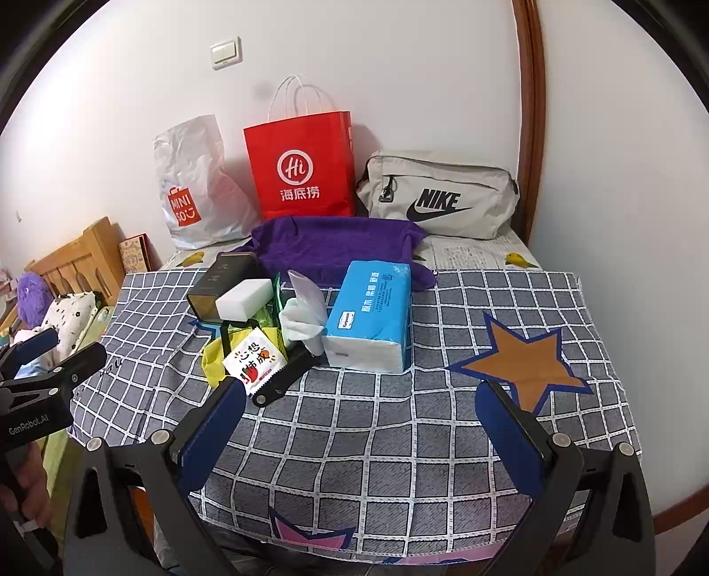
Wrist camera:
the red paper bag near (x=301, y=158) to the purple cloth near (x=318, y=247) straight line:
20.7 cm.
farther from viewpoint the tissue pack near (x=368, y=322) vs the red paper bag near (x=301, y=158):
The red paper bag.
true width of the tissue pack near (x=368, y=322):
8.8 cm.
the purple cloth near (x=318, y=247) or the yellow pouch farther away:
The purple cloth.
